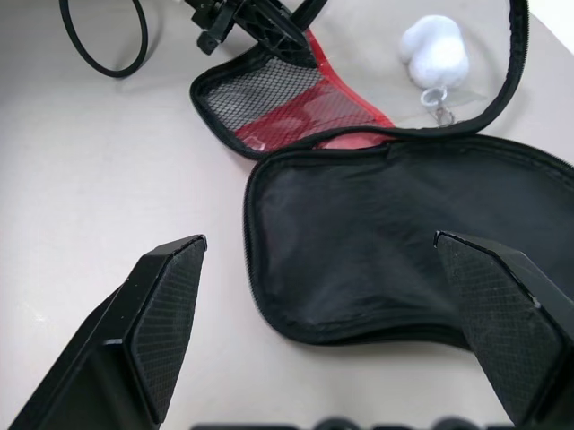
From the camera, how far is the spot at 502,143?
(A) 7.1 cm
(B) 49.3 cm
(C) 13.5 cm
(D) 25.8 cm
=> (D)
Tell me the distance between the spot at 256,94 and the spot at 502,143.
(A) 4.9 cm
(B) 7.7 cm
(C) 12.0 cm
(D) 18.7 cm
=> (D)
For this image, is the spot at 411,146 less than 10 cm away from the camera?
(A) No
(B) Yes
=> (A)
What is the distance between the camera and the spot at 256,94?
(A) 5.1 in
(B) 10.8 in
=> (B)
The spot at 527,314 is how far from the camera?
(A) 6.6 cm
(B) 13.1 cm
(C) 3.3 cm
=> (A)
